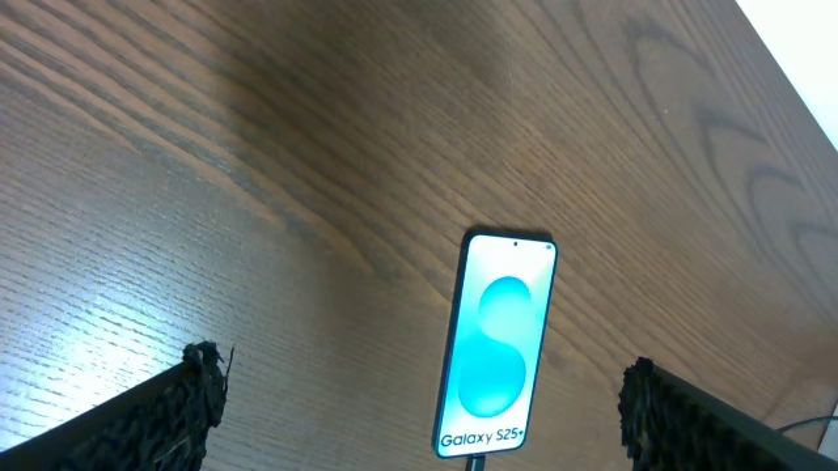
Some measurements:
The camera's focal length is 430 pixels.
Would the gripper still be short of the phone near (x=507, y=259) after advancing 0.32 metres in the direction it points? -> No
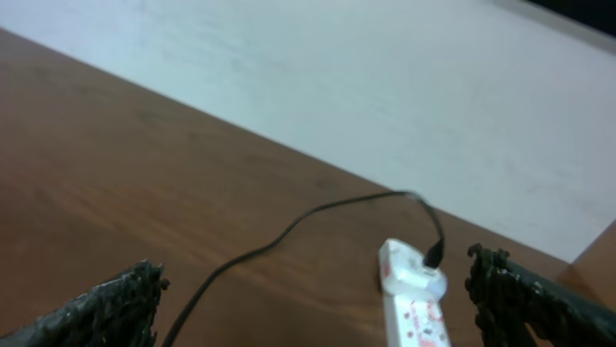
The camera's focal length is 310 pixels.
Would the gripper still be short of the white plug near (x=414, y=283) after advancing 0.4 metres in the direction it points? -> No
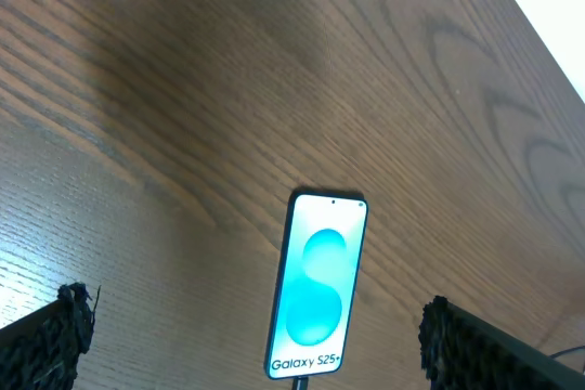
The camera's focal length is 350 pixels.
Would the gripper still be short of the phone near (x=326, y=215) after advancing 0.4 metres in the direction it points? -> No
